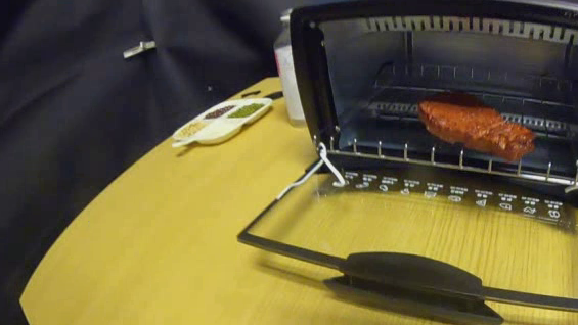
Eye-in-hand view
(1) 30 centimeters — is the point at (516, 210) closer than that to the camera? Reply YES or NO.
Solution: YES.
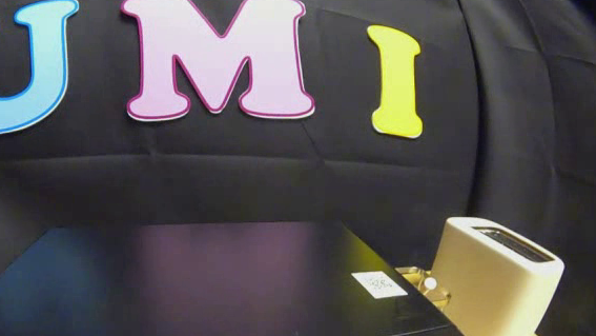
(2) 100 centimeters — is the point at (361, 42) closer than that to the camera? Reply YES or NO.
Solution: YES.
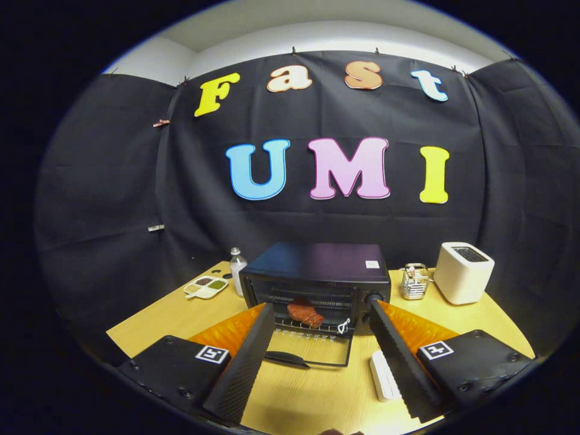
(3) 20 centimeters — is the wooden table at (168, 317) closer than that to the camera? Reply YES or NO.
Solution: NO.
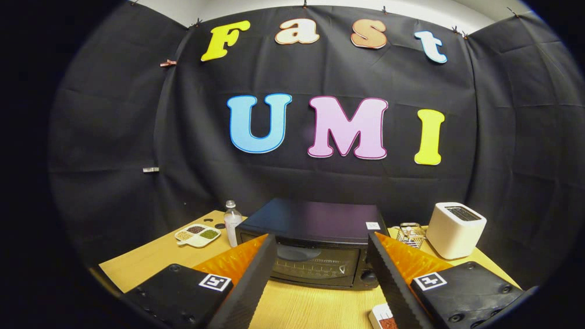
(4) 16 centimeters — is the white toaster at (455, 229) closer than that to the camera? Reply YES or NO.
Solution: NO.
